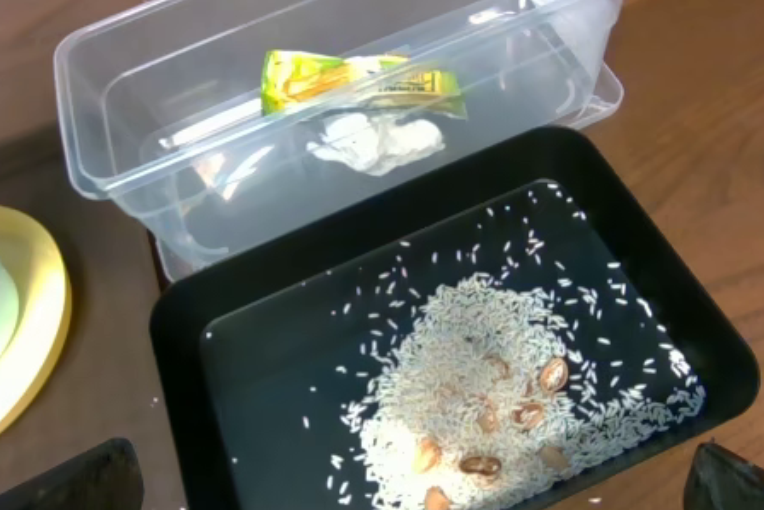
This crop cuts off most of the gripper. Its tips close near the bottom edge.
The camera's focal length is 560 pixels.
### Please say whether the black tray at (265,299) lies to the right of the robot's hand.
No

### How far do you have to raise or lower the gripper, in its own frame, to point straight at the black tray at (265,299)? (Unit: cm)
7.5cm down

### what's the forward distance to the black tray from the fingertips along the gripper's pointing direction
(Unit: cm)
Approx. 23.2cm

